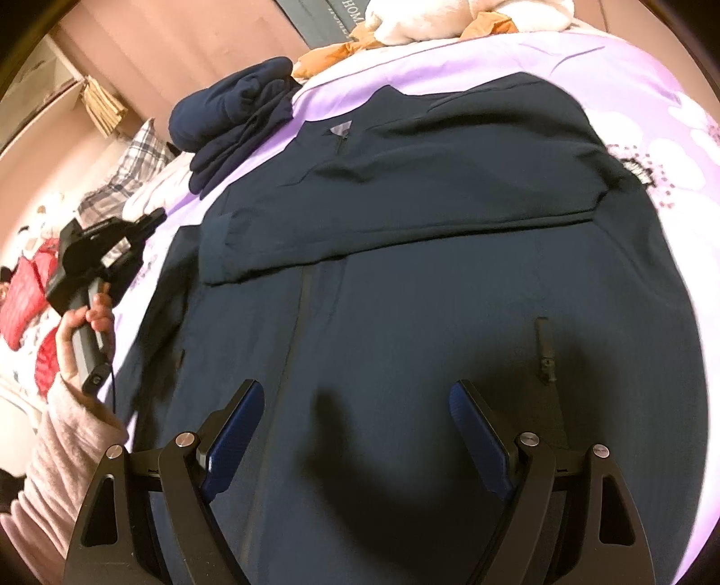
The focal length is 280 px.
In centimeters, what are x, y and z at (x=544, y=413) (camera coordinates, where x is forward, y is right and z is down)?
(9.3, 7.9, 4.5)

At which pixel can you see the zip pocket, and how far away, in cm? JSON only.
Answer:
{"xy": [545, 346], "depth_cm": 10.6}

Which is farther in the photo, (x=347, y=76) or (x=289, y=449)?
(x=347, y=76)

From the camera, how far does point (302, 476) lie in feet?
0.417

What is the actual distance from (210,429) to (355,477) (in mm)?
75

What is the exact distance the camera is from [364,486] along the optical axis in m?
0.111

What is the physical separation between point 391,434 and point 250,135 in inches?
20.83

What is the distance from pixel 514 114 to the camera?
0.547 feet

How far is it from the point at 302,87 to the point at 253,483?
652 mm

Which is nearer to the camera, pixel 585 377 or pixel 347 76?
pixel 585 377

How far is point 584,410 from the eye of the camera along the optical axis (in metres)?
0.084

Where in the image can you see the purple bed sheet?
[607, 72]

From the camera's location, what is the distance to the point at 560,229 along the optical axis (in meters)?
0.127

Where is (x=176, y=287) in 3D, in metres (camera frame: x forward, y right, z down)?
(0.293, -0.228, -0.025)

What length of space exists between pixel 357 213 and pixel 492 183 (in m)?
0.106

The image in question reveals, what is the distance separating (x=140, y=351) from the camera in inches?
10.67

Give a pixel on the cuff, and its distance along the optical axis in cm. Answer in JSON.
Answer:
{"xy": [216, 256], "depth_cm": 25.9}

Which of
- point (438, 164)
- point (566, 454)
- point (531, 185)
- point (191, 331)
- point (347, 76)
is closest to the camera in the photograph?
point (566, 454)

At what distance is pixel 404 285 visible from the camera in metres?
0.160

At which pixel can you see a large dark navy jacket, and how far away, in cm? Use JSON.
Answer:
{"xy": [428, 279], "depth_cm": 15.4}

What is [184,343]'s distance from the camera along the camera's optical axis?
0.249 metres
